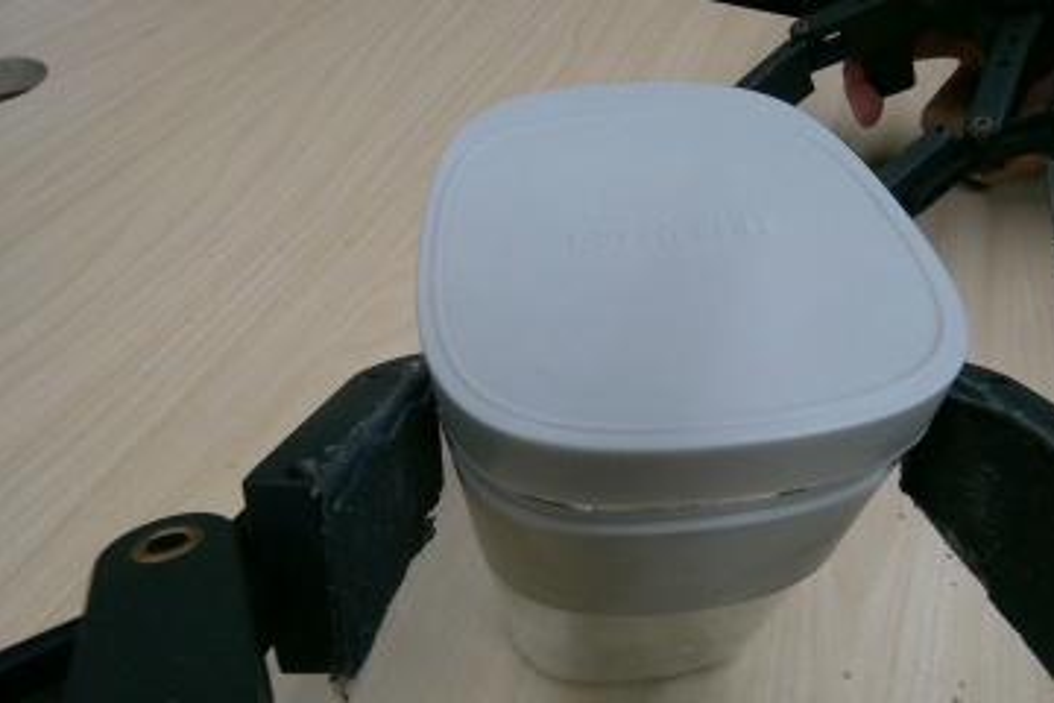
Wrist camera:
Let me know whether the lid @ <692, 326> exceeds 6 inches in width.
Answer: Nope
